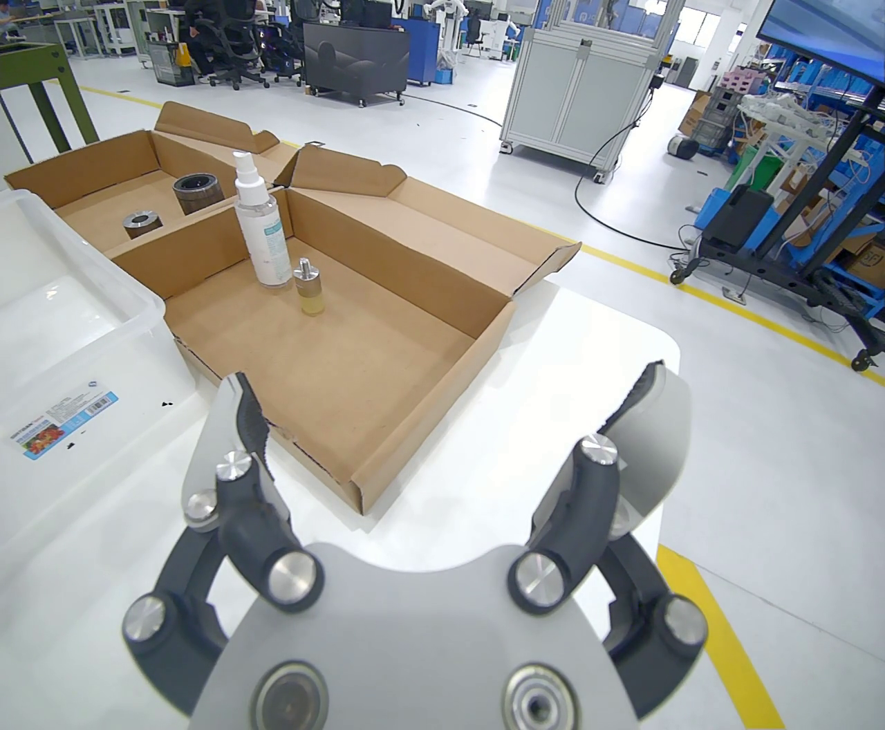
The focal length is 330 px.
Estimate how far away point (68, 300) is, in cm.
34.6
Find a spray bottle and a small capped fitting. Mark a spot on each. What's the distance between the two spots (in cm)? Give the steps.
Spray bottle: at (264, 236), depth ≈ 34.1 cm
Small capped fitting: at (311, 292), depth ≈ 34.6 cm
Difference in the image plane ≈ 7.5 cm
Depth difference = 34.6 - 34.1 = 0.5 cm
Total distance = √(difference in the image plane² + depth difference²) = √(7.5² + 0.5²) = 7.5 cm
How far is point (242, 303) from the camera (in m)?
0.369
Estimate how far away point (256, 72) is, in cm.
393.1
